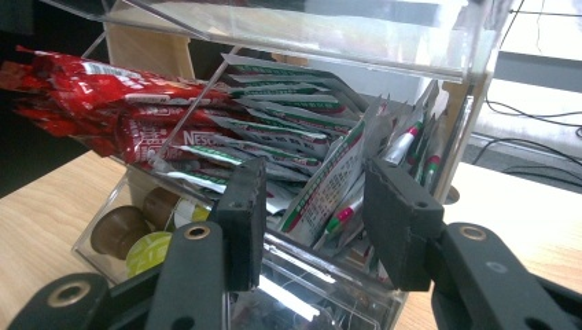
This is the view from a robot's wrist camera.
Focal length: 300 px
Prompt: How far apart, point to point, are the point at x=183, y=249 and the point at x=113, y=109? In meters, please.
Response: I'd say 0.115 m.

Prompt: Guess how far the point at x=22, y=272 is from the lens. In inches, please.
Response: That's 13.3 in.

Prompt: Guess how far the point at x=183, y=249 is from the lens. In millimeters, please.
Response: Roughly 63 mm from the viewpoint.

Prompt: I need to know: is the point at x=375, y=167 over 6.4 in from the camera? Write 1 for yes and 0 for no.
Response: 0

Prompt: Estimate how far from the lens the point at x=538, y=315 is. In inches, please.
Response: Somewhere near 1.9 in.

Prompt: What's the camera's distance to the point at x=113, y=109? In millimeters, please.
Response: 147 mm.

